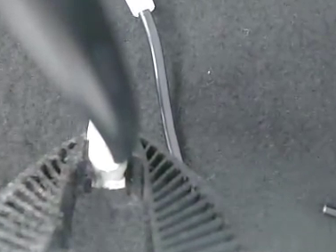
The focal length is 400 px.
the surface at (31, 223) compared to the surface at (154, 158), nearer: The surface at (31, 223)
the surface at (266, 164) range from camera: 179 mm
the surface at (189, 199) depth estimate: 96 mm
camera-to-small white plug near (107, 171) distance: 112 mm
